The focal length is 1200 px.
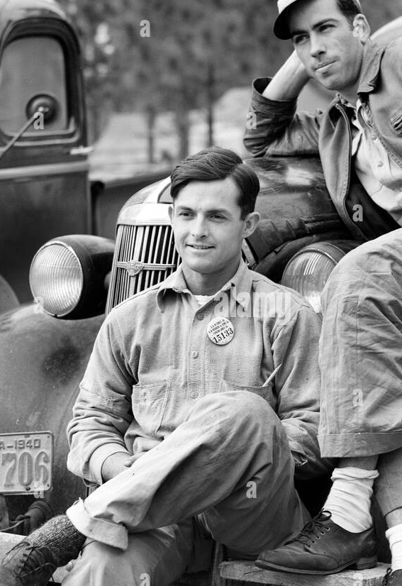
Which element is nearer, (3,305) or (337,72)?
(337,72)

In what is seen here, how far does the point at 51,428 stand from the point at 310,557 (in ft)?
3.56

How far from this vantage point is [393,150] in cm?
361

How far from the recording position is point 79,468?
10.2 ft

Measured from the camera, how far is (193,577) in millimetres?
3064

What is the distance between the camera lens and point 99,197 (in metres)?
6.31

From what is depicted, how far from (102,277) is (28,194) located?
1.98m

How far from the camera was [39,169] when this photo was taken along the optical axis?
19.3 feet

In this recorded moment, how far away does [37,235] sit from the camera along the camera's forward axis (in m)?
5.86

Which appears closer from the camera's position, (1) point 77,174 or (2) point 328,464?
(2) point 328,464

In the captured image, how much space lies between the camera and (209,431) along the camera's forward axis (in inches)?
107

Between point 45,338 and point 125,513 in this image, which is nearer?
point 125,513

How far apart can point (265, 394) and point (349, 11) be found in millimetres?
1262

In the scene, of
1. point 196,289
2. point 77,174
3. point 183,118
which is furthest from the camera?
point 183,118

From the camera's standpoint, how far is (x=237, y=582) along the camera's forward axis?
9.81 ft

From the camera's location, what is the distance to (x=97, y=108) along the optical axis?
43.5ft

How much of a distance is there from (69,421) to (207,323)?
60cm

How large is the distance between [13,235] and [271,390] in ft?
9.29

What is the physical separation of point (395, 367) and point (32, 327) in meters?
1.50

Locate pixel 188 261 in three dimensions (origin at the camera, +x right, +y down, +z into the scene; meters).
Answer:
(-0.03, -0.08, 3.20)

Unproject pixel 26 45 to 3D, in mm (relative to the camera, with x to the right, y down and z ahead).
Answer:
(-843, -1195, 5904)

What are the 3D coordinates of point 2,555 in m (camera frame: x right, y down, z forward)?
(-0.55, 0.73, 3.32)

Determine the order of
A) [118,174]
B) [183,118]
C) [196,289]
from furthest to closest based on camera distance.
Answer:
[183,118], [118,174], [196,289]
